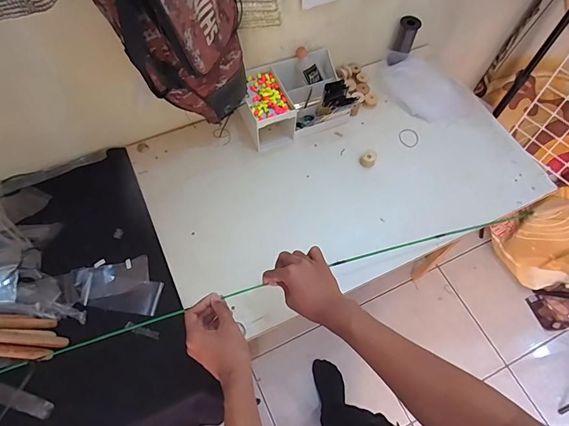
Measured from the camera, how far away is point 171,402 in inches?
26.30

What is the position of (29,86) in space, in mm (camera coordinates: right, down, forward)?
(-445, -221, 670)

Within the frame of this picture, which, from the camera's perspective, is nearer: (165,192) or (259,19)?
(259,19)

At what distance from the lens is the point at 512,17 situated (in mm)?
1062

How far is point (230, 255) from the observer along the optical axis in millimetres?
759

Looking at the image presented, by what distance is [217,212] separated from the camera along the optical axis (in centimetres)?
79.0

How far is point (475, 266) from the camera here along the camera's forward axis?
1.457m

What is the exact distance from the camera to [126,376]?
0.653m

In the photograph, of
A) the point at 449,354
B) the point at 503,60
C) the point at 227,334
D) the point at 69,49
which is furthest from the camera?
the point at 449,354

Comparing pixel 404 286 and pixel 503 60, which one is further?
pixel 404 286

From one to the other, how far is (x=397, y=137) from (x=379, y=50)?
0.235 meters

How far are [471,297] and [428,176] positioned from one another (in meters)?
0.784

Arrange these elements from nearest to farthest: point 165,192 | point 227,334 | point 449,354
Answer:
point 227,334 < point 165,192 < point 449,354

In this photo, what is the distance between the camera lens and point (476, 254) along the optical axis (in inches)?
58.00

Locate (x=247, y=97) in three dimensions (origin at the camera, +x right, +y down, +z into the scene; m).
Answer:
(-0.076, -0.240, 0.795)

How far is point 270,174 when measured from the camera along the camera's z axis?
82.3 cm

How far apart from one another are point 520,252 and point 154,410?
1.283 m

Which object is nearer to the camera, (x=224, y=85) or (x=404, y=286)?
(x=224, y=85)

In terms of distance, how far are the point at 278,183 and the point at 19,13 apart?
0.524 metres

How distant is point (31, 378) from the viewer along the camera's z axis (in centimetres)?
60.2

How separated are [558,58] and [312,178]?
2.662 ft

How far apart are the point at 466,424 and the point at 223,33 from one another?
0.597m

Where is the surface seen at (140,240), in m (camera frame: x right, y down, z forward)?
(-0.277, 0.053, 0.740)
